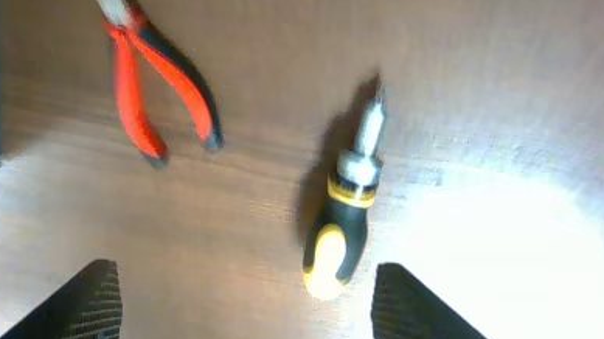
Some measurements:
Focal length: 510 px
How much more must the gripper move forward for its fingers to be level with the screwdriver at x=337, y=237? Around 13.3 centimetres
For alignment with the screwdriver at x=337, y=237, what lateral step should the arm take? Right 4.6 centimetres
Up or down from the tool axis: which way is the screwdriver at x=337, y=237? Down
